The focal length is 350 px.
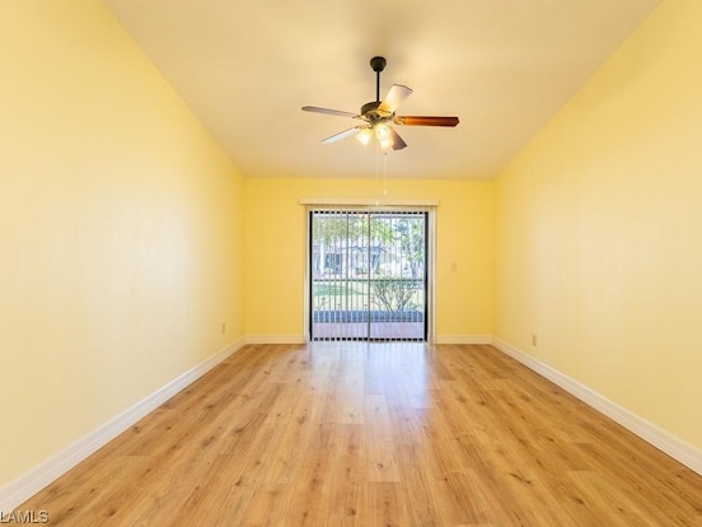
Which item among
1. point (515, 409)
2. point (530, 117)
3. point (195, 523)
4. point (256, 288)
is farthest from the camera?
point (256, 288)

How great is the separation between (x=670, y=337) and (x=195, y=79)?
388 cm

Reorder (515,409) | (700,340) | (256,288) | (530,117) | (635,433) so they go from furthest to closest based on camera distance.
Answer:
(256,288) → (530,117) → (515,409) → (635,433) → (700,340)

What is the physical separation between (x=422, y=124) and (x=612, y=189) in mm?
1483

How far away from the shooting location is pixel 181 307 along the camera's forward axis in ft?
10.5

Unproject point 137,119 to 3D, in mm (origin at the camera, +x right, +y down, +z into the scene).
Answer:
(-1534, -1046, 2579)

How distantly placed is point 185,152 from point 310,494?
2.97 metres

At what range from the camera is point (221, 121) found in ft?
11.8

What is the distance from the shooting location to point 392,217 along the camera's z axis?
5.08 metres

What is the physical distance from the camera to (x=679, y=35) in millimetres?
1895

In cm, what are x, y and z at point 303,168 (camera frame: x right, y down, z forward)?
(-62, -126, 464)

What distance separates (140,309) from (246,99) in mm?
2023

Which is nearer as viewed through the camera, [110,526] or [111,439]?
[110,526]

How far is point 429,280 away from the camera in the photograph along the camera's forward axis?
504 centimetres

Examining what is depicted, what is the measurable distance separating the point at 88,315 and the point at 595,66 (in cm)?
391

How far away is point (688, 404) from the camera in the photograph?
184 centimetres

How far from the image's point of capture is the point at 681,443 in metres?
1.87

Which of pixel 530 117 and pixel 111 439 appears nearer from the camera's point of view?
pixel 111 439

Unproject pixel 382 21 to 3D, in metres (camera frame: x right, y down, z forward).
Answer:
(0.21, -1.62, 2.29)

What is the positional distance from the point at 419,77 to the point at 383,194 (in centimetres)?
215

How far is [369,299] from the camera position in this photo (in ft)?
17.1

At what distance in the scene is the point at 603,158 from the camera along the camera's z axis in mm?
2562

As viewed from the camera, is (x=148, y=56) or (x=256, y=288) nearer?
(x=148, y=56)
